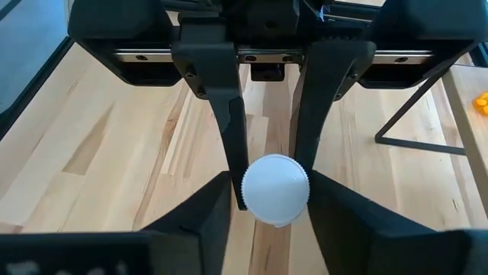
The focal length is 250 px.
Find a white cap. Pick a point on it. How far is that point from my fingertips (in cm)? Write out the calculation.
Where the fingertips would meet: pixel (272, 180), depth ~ 10.9 cm
White cap: pixel (275, 191), depth ~ 9.3 cm
Forward = object depth - fingertip depth = 9.3 - 10.9 = -1.6 cm
Right of the fingertips ~ 0.0 cm
Down from the fingertips ~ 0.1 cm
Distance = sqrt(forward**2 + right**2 + down**2) = sqrt((-1.6)**2 + 0.0**2 + 0.1**2) = 1.6 cm
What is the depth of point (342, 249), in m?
0.073
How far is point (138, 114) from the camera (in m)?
0.365
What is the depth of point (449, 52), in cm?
11.3
